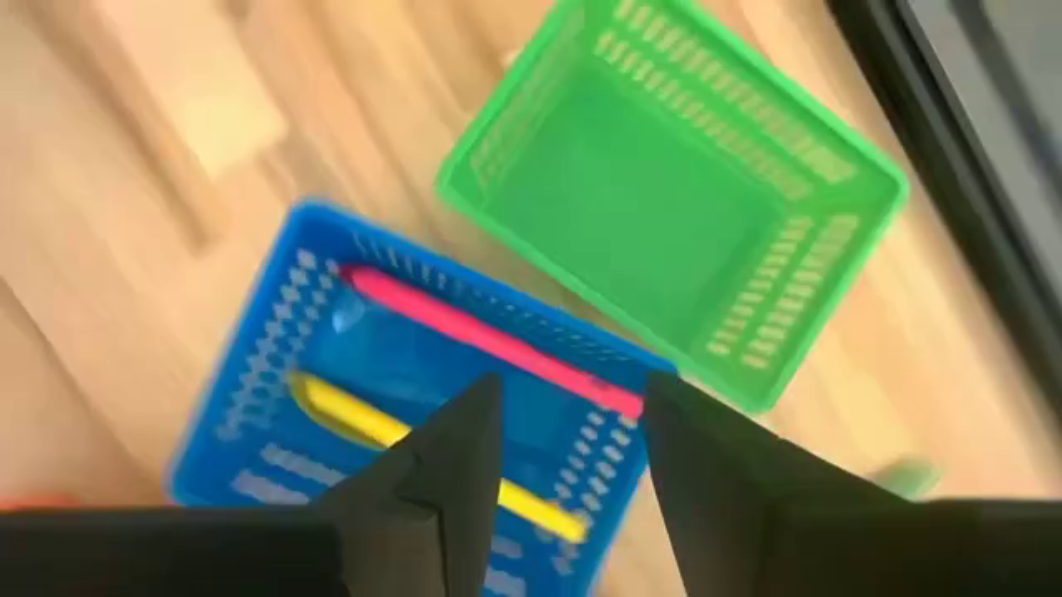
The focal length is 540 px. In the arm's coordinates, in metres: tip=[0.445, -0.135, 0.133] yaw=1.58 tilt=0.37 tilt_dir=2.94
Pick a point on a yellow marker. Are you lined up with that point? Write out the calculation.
Yellow marker: pixel (360, 417)
Where the gripper would land: (537, 349)
Gap right in the image ≈ -0.071 m
Gap up in the image ≈ -0.029 m
Image right, in the arm's axes = (cos(yaw), sin(yaw)) = (cos(1.58), sin(1.58)) = (-0.009, 1.000)
Image up, in the arm's axes = (-sin(yaw), cos(yaw)) = (-1.000, -0.009)
Move = gap right × image right + gap up × image up = -0.071 × (-0.009, 1.000) + (-0.029) × (-1.000, -0.009) = (0.030, -0.071) m
New position = tip + move = (0.445, -0.135) + (0.030, -0.071) = (0.475, -0.206) m
Distance to move = √(0.030² + (-0.071)²) = 0.077 m
Lined up (within 0.02 m)? 0.077 ≥ 0.02, so no
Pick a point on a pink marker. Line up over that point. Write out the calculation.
Pink marker: pixel (482, 337)
Where the gripper would land: (537, 349)
Gap right in the image ≈ -0.021 m
Gap up in the image ≈ 0.004 m
Image right, in the arm's axes = (cos(yaw), sin(yaw)) = (cos(1.58), sin(1.58)) = (-0.009, 1.000)
Image up, in the arm's axes = (-sin(yaw), cos(yaw)) = (-1.000, -0.009)
Move = gap right × image right + gap up × image up = -0.021 × (-0.009, 1.000) + 0.004 × (-1.000, -0.009) = (-0.004, -0.021) m
New position = tip + move = (0.445, -0.135) + (-0.004, -0.021) = (0.441, -0.156) m
Distance to move = √((-0.004)² + (-0.021)²) = 0.021 m
Lined up before moving (within 0.02 m)? 0.021 ≥ 0.02, so no
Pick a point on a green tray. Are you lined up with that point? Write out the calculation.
Green tray: pixel (674, 189)
Where the gripper would land: (537, 349)
Gap right in the image ≈ 0.070 m
Gap up in the image ≈ 0.072 m
Image right, in the arm's axes = (cos(yaw), sin(yaw)) = (cos(1.58), sin(1.58)) = (-0.009, 1.000)
Image up, in the arm's axes = (-sin(yaw), cos(yaw)) = (-1.000, -0.009)
Move = gap right × image right + gap up × image up = 0.070 × (-0.009, 1.000) + 0.072 × (-1.000, -0.009) = (-0.073, 0.069) m
New position = tip + move = (0.445, -0.135) + (-0.073, 0.069) = (0.372, -0.066) m
Distance to move = √((-0.073)² + 0.069²) = 0.100 m
Lined up (within 0.02 m)? 0.100 ≥ 0.02, so no
